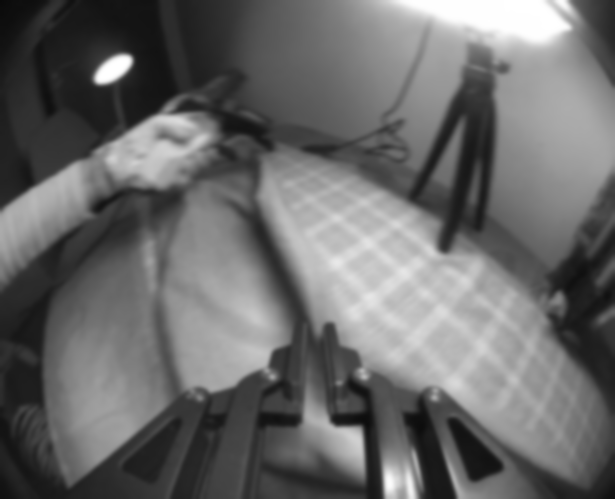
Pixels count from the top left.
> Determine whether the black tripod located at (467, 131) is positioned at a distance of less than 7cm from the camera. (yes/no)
No
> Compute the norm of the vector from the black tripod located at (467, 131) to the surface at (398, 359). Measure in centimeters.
Roughly 19.2cm.
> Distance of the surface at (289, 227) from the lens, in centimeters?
I'd say 22.5cm.
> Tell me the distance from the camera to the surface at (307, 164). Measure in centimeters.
Approximately 34.3cm.
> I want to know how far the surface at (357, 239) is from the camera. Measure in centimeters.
It's 23.6cm away.
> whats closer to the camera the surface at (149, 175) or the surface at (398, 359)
The surface at (398, 359) is closer.
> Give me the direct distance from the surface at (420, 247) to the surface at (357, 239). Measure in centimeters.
It's about 6.6cm.
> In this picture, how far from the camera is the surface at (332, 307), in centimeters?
The surface at (332, 307) sits about 17.7cm away.
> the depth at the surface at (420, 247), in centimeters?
Depth: 22.1cm.
